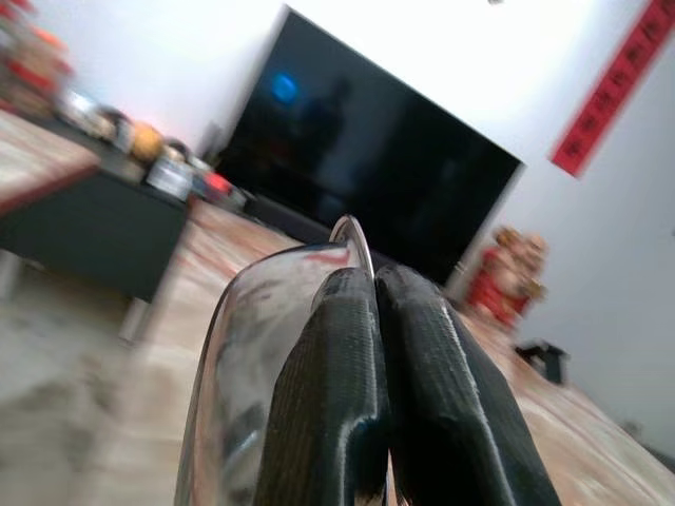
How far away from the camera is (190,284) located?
48.1 centimetres

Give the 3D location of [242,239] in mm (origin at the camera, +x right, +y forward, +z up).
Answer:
(-165, 712, 21)

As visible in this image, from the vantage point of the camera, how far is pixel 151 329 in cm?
38.0

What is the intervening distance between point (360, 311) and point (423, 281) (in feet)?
0.07

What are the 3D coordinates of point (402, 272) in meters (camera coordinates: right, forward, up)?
(0.013, 0.090, -0.004)

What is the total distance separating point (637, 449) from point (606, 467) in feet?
0.74

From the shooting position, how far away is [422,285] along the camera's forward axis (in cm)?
8.2

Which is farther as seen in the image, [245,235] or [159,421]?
[245,235]

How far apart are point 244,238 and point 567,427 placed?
0.60 meters

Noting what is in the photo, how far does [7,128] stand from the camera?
0.63 metres

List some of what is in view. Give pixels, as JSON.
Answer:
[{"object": "bowl", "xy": [237, 349]}]

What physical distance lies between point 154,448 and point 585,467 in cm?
54.7

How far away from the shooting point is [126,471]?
242mm

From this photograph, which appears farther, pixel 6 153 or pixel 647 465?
pixel 647 465

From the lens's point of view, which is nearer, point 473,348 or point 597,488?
point 473,348

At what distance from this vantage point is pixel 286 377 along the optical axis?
0.07m

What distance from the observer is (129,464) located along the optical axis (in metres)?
0.25

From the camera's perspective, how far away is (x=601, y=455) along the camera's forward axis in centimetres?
62.3
